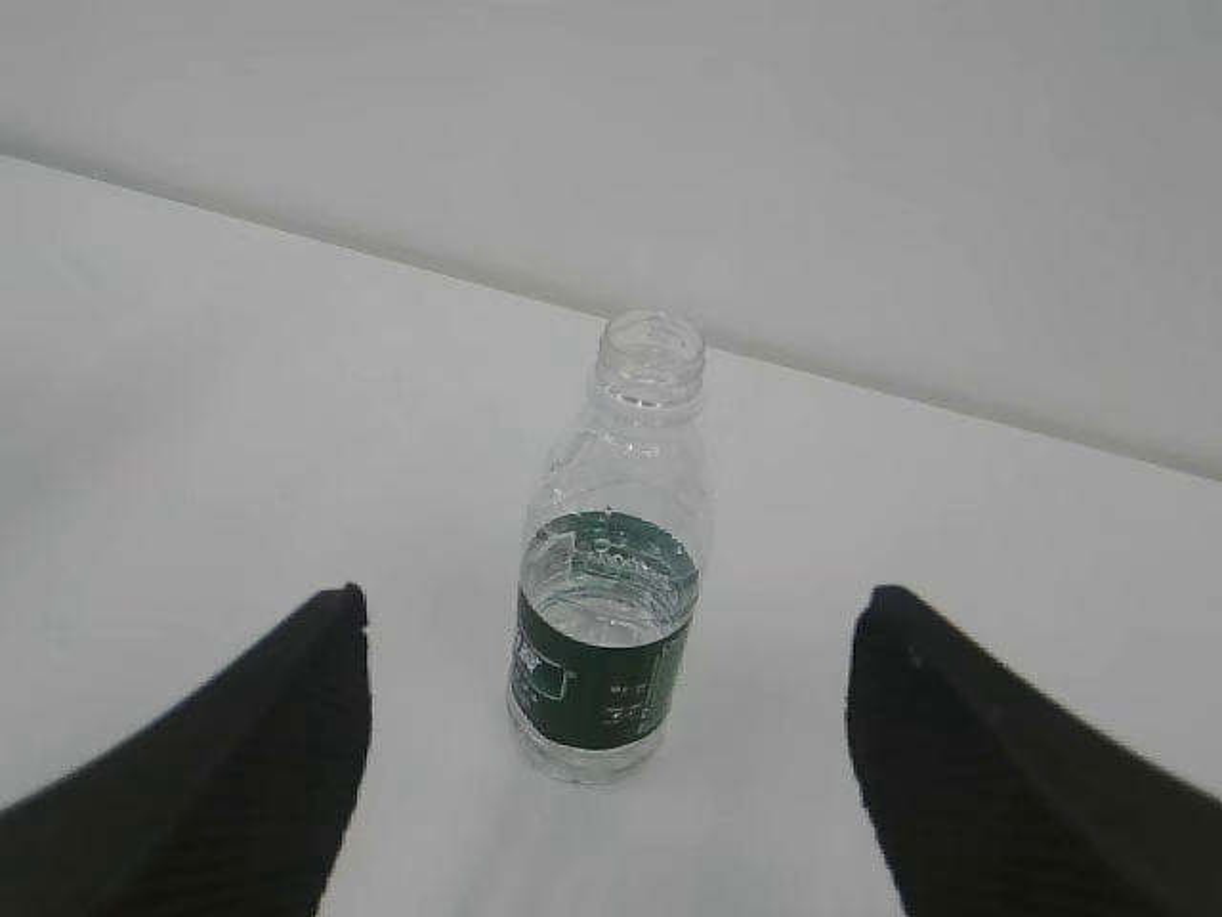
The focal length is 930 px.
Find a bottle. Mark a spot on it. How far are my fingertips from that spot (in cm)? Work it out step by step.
Where the fingertips would meet: pixel (606, 620), depth ≈ 12.1 cm
Bottle: pixel (617, 535), depth ≈ 27.4 cm
Forward = object depth − fingertip depth = 27.4 − 12.1 = 15.3 cm
Right of the fingertips ≈ 0.2 cm
Down from the fingertips ≈ 0.7 cm
Distance = √(forward² + right² + down²) = √(15.3² + 0.2² + 0.7²) = 15.3 cm
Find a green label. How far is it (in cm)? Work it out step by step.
Pixel: (587, 696)
Edge pixels: (512, 663), (671, 694)
Span in pixels = √((671 − 512)² + (694 − 663)²) = 162 px
Real span ≈ 5.5 cm
Depth = focal length × real span / span in pixels = 930 × 5.5 / 162 = 31.6 cm
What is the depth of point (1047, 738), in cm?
8.3
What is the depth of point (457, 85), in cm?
53.9
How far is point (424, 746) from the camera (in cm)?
33.8
